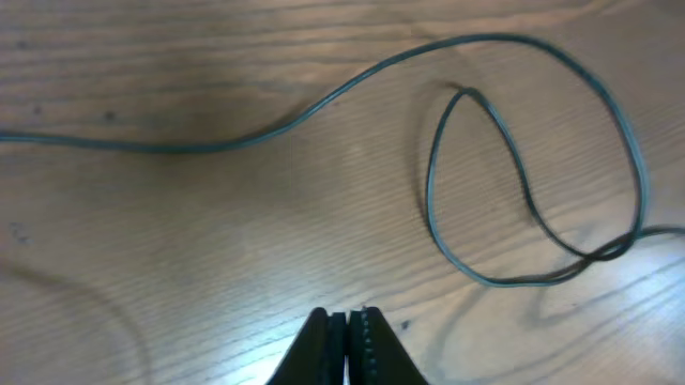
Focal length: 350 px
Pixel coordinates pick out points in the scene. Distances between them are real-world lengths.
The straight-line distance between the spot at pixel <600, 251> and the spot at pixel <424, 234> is 7.0 in.
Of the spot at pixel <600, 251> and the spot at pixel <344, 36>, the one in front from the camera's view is the spot at pixel <344, 36>.
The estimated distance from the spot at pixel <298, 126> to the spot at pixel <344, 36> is 3.3 in.
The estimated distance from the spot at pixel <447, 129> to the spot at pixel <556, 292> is 6.4 in.
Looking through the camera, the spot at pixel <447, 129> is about 11.0 in away.
